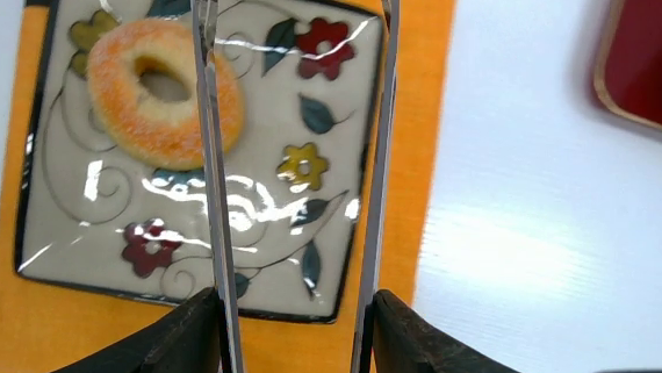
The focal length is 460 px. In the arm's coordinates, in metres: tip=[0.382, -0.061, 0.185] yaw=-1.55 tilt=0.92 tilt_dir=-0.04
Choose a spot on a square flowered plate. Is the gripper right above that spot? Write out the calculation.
Square flowered plate: pixel (278, 251)
Going straight down, the gripper lands at: (288, 276)
Offset right in the picture ≈ -0.007 m
Offset up in the picture ≈ 0.016 m
Picture right, in the arm's axes = (cos(yaw), sin(yaw)) = (cos(-1.55), sin(-1.55)) = (0.021, -1.000)
Picture up, in the arm's axes = (-sin(yaw), cos(yaw)) = (1.000, 0.021)
Move = offset right × picture right + offset up × picture up = -0.007 × (0.021, -1.000) + 0.016 × (1.000, 0.021) = (0.016, 0.007) m
Target = tip + move = (0.382, -0.061) + (0.016, 0.007) = (0.398, -0.054) m
Distance to move = √(0.016² + 0.007²) = 0.017 m
Lined up (within 0.02 m)? 0.017 < 0.02, so yes
